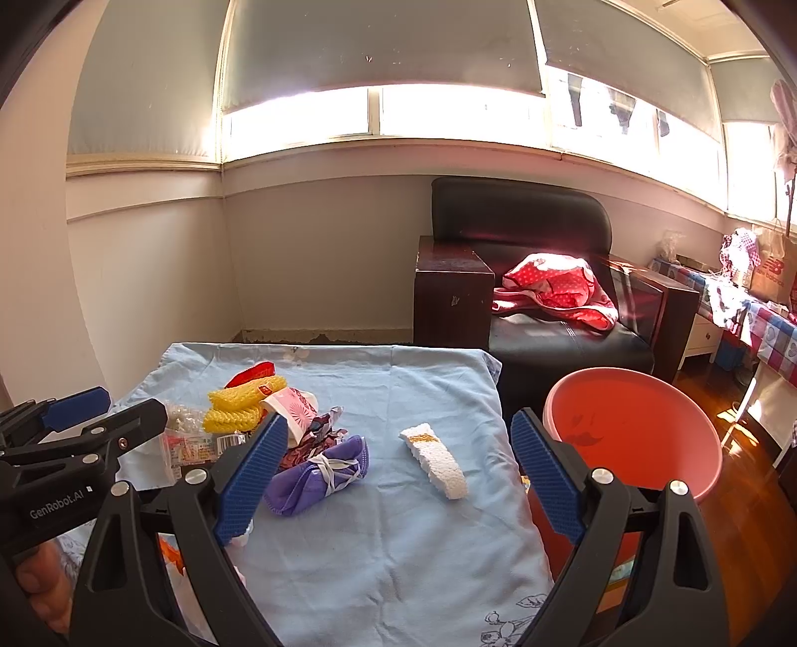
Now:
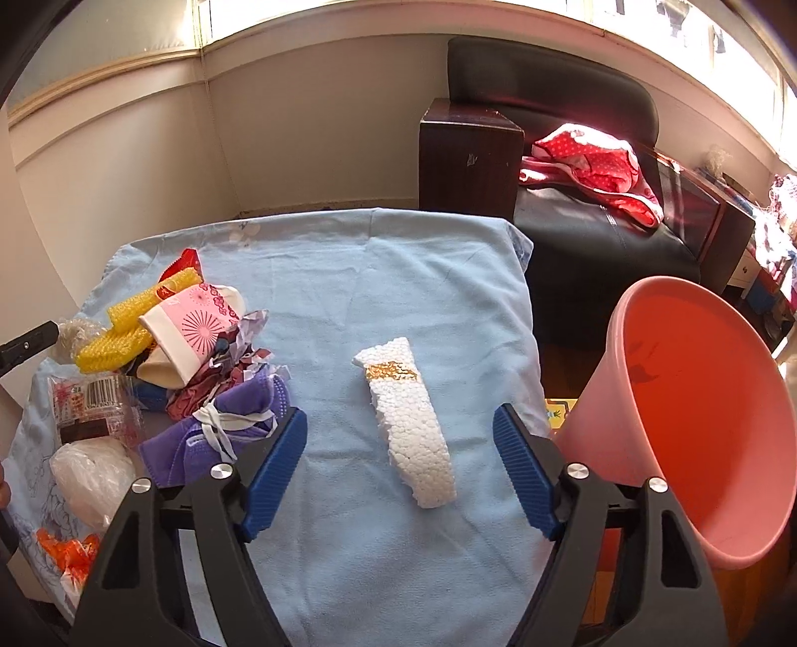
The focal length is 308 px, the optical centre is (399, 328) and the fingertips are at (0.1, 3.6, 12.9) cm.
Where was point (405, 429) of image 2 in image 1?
[437, 461]
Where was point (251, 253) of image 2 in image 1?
[305, 371]
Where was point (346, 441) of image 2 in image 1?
[400, 477]
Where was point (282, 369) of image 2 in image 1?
[362, 437]
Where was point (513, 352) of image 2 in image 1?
[490, 426]
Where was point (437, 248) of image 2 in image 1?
[438, 372]
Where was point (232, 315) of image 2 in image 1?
[312, 410]
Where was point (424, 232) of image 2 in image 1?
[428, 362]
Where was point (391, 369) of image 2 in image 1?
[424, 436]
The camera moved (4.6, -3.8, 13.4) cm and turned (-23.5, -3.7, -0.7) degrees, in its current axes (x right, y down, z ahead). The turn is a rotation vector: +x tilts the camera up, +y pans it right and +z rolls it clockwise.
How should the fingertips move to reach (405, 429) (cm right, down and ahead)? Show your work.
In image 1: (437, 461)
Lens distortion: too large to triangulate
Depth ≈ 13.4 cm
Right of the camera ≈ 0.3 cm
Down from the camera ≈ 4.6 cm
Offset = (right, down, depth) - fingertips = (0.3, 4.6, 13.4) - (0.1, 3.6, 12.9) = (0.2, 1.0, 0.5) cm
Between the fingers? maybe
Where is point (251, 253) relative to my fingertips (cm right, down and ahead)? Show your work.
In image 1: (305, 371)
Lens distortion: too large to triangulate
Depth ≈ 28.3 cm
Right of the camera ≈ -15.2 cm
Down from the camera ≈ -7.7 cm
Offset = (right, down, depth) - fingertips = (-15.2, -7.7, 28.3) - (0.1, 3.6, 12.9) = (-15.3, -11.3, 15.4) cm
Between the fingers? no
